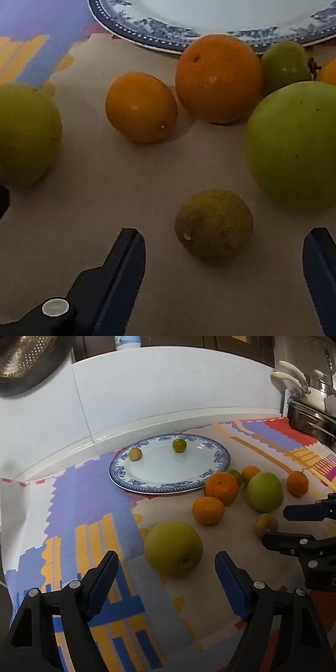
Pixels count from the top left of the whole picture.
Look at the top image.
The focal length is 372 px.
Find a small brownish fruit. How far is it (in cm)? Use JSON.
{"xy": [214, 225], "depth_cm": 12.5}
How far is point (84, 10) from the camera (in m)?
0.257
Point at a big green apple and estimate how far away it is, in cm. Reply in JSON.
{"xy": [306, 147], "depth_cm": 12.1}
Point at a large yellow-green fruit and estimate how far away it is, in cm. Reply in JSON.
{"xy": [14, 133], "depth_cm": 14.0}
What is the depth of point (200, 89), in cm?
16.1
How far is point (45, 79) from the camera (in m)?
0.213
